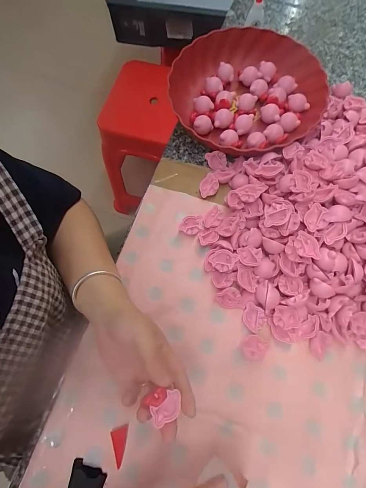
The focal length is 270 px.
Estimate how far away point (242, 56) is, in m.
0.401
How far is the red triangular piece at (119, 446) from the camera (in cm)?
31.1
